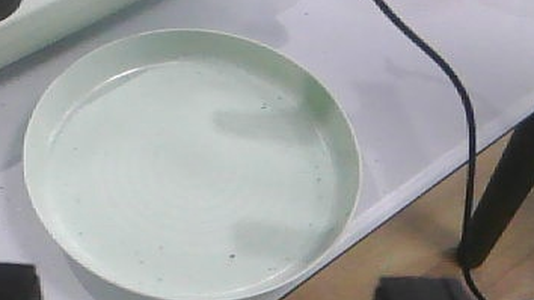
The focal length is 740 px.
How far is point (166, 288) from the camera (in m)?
0.371
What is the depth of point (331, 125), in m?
0.435
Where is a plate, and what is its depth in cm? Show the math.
Position in the image: (193, 162)
Edge pixels: (24, 166), (359, 166)
Apparent span = 359 - 24 = 335 px
True span ≈ 18.3 cm
Distance from the camera = focal length * true span / apparent span = 740 * 18.3 / 335 = 40.4 cm
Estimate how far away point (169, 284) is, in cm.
37.2
